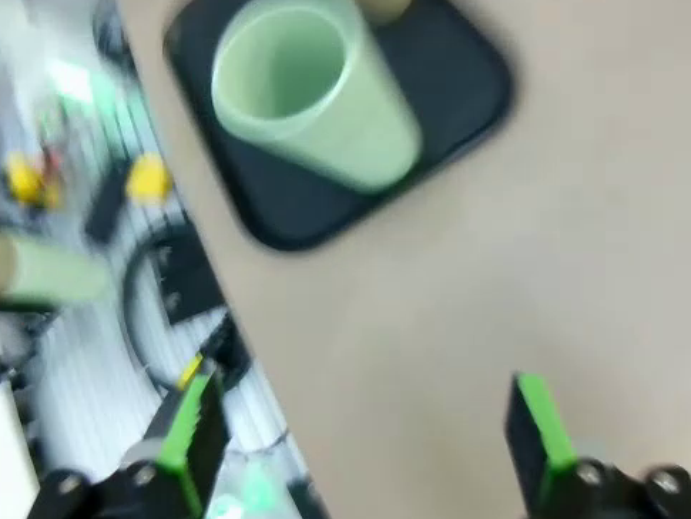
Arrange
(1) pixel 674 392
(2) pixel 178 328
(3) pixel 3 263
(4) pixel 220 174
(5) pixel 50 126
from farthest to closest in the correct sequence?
(5) pixel 50 126
(2) pixel 178 328
(3) pixel 3 263
(4) pixel 220 174
(1) pixel 674 392

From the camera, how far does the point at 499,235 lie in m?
0.360

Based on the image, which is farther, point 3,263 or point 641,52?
point 3,263

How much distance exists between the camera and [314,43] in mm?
301

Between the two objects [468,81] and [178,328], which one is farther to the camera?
[178,328]

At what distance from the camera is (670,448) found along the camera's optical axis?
29.3 centimetres

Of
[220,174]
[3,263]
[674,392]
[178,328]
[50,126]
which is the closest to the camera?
[674,392]

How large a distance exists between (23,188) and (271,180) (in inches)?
20.48

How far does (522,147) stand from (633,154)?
0.276ft

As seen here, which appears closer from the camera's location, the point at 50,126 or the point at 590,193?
the point at 590,193

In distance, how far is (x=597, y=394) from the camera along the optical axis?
31.9 centimetres

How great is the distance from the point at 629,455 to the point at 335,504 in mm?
224

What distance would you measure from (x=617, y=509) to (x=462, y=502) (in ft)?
0.954

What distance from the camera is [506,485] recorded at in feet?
1.094

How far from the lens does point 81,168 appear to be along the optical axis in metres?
0.751

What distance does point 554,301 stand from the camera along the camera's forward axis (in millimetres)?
339

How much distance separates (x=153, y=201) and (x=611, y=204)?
1.864 ft

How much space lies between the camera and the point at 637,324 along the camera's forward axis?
31.5 centimetres

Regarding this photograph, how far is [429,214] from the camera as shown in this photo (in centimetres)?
38.2

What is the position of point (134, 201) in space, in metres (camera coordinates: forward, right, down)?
(0.687, -0.299, -0.080)

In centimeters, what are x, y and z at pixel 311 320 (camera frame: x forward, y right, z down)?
(40.5, -2.7, 4.8)

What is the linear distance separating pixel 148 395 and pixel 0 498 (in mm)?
379

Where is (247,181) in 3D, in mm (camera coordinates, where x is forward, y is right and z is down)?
(445, -87, -68)
